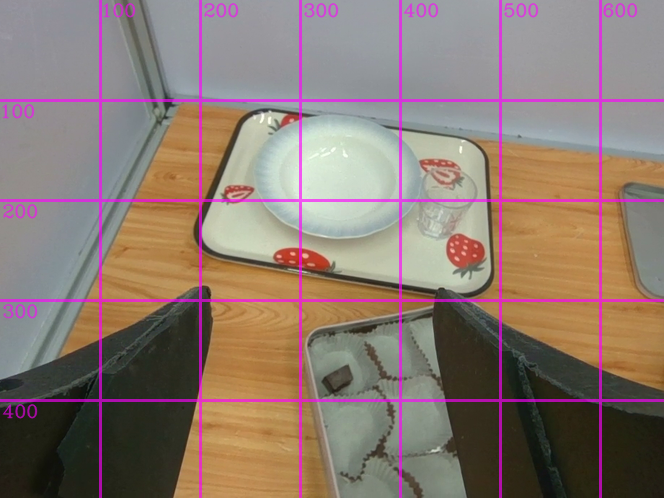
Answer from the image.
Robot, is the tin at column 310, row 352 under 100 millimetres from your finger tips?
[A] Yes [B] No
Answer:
B
